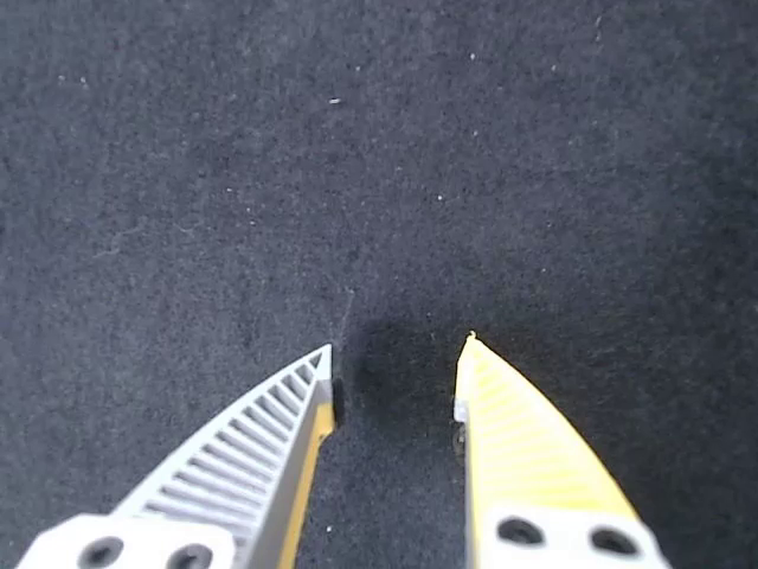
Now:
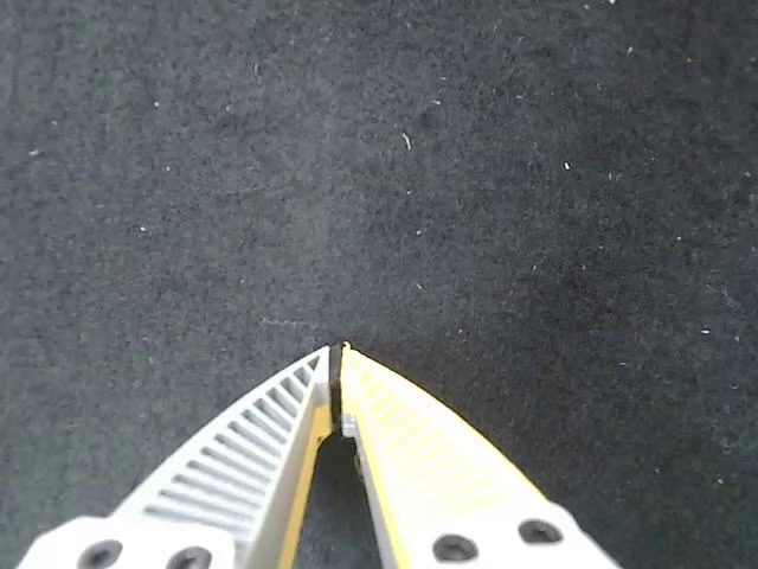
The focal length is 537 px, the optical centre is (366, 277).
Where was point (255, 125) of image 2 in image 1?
[580, 89]
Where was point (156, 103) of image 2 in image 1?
[471, 55]
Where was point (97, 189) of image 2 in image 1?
[396, 149]
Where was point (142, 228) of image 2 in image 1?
[439, 197]
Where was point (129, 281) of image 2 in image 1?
[419, 252]
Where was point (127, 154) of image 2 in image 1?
[432, 113]
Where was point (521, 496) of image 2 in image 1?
on the gripper
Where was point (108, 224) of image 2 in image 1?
[403, 189]
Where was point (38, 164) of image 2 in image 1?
[338, 115]
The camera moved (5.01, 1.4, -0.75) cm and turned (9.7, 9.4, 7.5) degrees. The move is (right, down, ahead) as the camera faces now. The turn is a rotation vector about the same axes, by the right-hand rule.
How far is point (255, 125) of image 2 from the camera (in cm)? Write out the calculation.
Same point in image 1: (580, 89)
Lens distortion: small
Corrected for the turn = (580, 89) rotated by (-9.7, -9.4, -7.5) degrees = (458, 174)
Disparity in x = 458 - 255 = 203 px
Pixels from centre = 458 - 366 = 92 px
Depth = (focal length × move right - pixels from centre × move ahead) / disparity = (537 × 5.01 - 92 × (-0.75)) / 203 = (2690.37 - (-69)) / 203 = 2759.37 / 203 = 13.6 cm
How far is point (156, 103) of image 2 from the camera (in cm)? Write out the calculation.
Same point in image 1: (471, 55)
Lens distortion: small
Corrected for the turn = (471, 55) rotated by (-9.7, -9.4, -7.5) degrees = (356, 152)
Disparity in x = 356 - 156 = 200 px
Pixels from centre = 356 - 366 = -10 px
Depth = (focal length × move right - pixels from centre × move ahead) / disparity = (537 × 5.01 - (-10) × (-0.75)) / 200 = (2690.37 - 7.5) / 200 = 2682.87 / 200 = 13.4 cm
